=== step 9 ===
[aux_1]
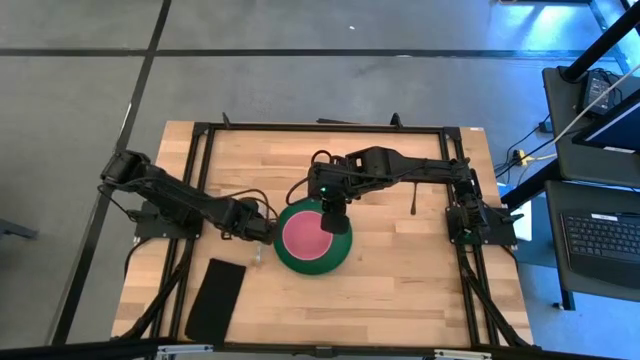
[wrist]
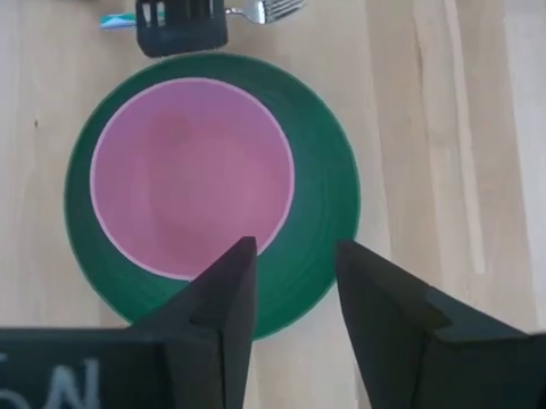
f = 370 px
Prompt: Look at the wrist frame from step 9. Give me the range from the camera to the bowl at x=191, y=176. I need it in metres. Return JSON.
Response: {"answer_m": 0.337}

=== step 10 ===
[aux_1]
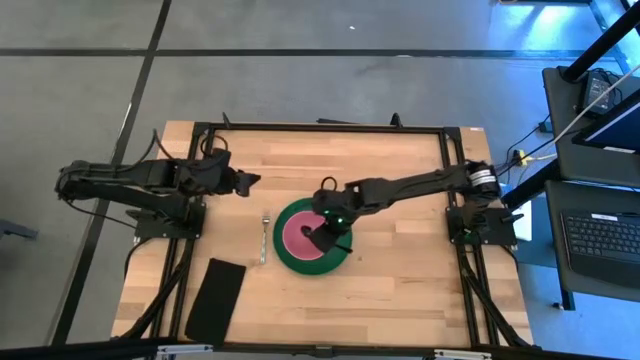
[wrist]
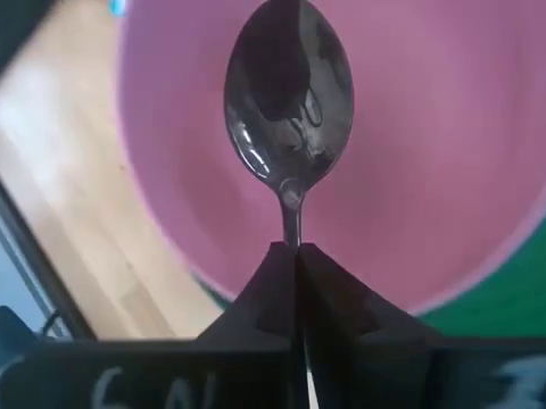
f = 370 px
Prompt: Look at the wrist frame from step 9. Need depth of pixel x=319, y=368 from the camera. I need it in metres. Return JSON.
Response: {"answer_m": 0.349}

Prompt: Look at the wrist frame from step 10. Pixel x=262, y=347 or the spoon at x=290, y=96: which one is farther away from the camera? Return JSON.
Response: {"answer": "spoon at x=290, y=96"}

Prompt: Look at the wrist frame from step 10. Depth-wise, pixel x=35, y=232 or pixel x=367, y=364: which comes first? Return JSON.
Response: {"answer": "pixel x=367, y=364"}

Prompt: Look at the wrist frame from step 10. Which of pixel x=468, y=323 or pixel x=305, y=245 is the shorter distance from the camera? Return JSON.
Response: {"answer": "pixel x=305, y=245"}

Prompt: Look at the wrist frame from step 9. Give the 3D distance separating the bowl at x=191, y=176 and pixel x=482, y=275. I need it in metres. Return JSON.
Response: {"answer_m": 0.299}

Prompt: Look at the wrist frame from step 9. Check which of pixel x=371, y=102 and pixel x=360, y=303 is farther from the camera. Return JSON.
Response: {"answer": "pixel x=371, y=102"}

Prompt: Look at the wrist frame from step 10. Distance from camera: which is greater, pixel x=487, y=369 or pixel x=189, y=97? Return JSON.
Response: {"answer": "pixel x=189, y=97"}

